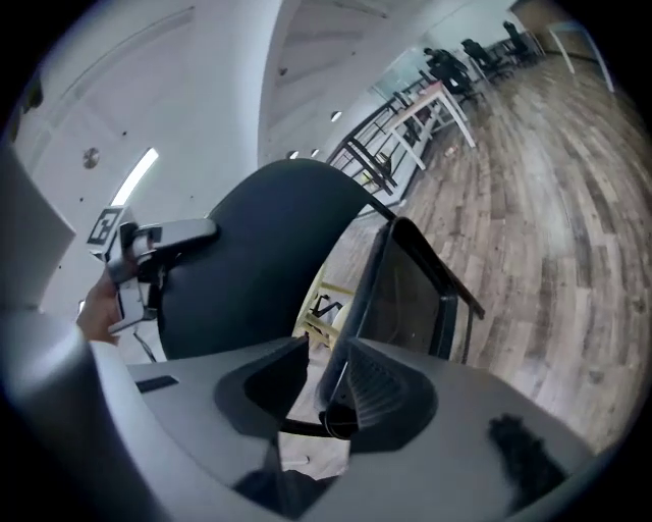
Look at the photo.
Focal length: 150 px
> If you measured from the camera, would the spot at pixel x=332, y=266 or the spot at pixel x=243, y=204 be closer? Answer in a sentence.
Weighing the spot at pixel x=332, y=266 against the spot at pixel x=243, y=204 for camera distance, the nearer is the spot at pixel x=243, y=204.
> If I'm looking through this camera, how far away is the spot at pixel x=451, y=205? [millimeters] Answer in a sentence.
From where the picture was taken, the spot at pixel x=451, y=205 is about 1027 millimeters away.
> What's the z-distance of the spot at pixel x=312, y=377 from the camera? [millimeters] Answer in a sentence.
The spot at pixel x=312, y=377 is at a depth of 1184 millimeters.
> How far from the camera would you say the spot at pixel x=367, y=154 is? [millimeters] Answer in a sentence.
From the viewpoint of this photo, the spot at pixel x=367, y=154 is 1600 millimeters away.
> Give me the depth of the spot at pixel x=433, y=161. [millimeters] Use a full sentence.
The distance from the camera to the spot at pixel x=433, y=161 comes out to 1585 millimeters.
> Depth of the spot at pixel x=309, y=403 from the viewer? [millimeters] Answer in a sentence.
Looking through the camera, the spot at pixel x=309, y=403 is about 1007 millimeters away.
